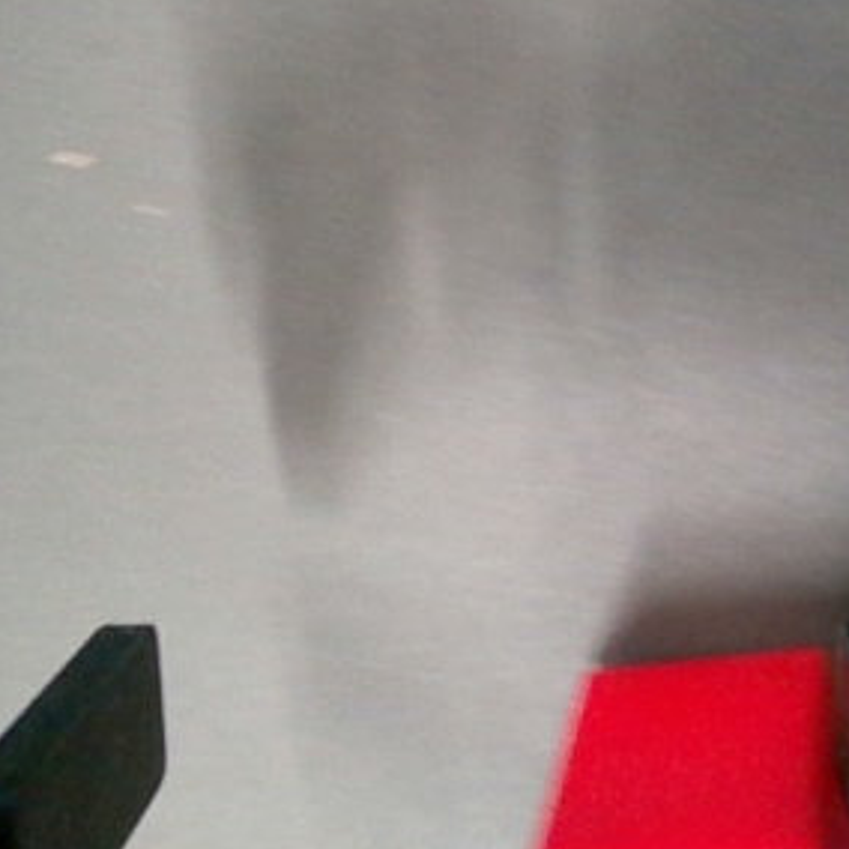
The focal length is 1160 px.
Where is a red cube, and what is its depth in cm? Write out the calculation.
Pixel: (701, 844)
Endpoints: (543, 835), (844, 803)
Apparent size = sqrt((844 - 543)**2 + (835 - 803)**2) = 303 px
Physical size ~ 3.5 cm
Depth = focal length * physical size / apparent size = 1160 * 3.5 / 303 = 13.4 cm
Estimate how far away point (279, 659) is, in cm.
18.0
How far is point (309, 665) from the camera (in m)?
0.18
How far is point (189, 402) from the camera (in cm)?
16.6
